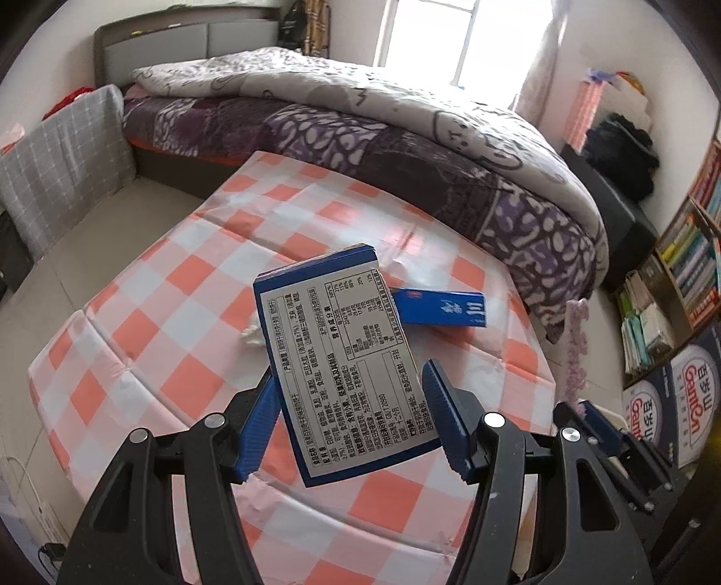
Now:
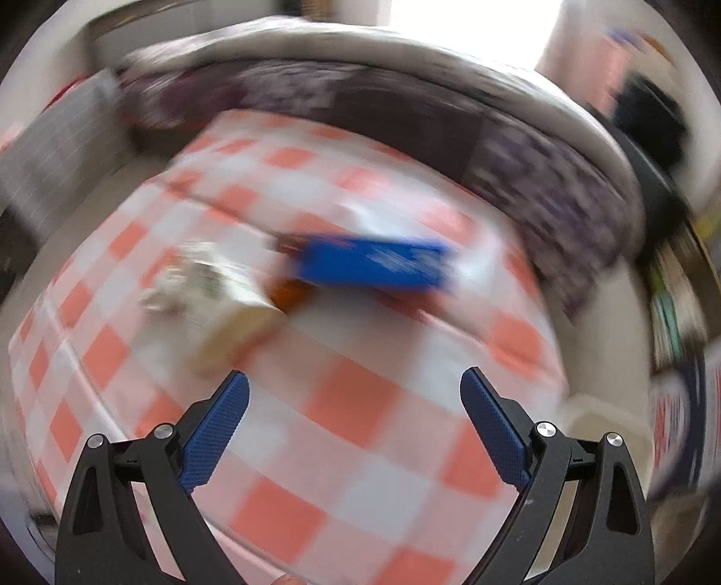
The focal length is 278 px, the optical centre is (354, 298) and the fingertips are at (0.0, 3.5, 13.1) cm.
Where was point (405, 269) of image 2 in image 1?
[462, 315]
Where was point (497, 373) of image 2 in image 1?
[511, 381]
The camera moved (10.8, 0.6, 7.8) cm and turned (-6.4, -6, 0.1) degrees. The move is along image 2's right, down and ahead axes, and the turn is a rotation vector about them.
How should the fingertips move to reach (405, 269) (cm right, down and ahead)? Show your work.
Same point in image 1: (462, 315)
Lens distortion: small
Corrected for the turn = (462, 315) rotated by (6.4, 6, -0.1) degrees = (497, 284)
Disparity in x = 497 − 405 = 92 px
Pixels from centre = 497 − 354 = 143 px
Depth = (focal length × move right − pixels from centre × move ahead) ÷ disparity = (278 × 10.8 − 143 × 7.8) ÷ 92 = (3002.4 − 1115.4) ÷ 92 = 1887 ÷ 92 = 20.5 cm
Right of the camera = (x − centre x) × depth ÷ focal length = (405 − 354) × 20.5 ÷ 278 = 3.8 cm
Down from the camera = (y − centre y) × depth ÷ focal length = (269 − 298) × 20.5 ÷ 278 = -2.1 cm
Offset = (right, down, depth) − fingertips = (3.8, -2.1, 20.5) − (0.0, 3.5, 13.1) = (3.8, -5.6, 7.4) cm
Would the fingertips close on that exact spot? no
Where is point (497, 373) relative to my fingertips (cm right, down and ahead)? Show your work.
Same point in image 1: (511, 381)
Lens distortion: too large to triangulate
Depth ≈ 20.9 cm
Right of the camera ≈ 12.2 cm
Down from the camera ≈ 6.4 cm
Offset = (right, down, depth) − fingertips = (12.2, 6.4, 20.9) − (0.0, 3.5, 13.1) = (12.2, 2.9, 7.8) cm
Would the fingertips close on that exact spot? no
